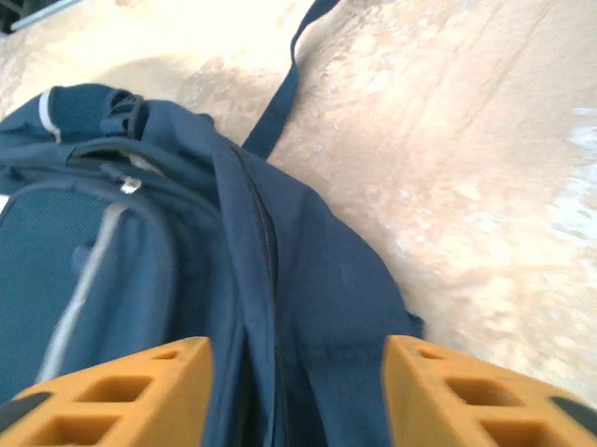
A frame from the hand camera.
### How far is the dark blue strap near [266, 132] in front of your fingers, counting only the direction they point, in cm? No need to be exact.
~17 centimetres

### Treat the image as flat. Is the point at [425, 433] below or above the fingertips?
below

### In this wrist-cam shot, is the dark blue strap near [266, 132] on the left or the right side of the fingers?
left

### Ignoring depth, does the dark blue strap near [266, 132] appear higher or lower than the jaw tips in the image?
higher

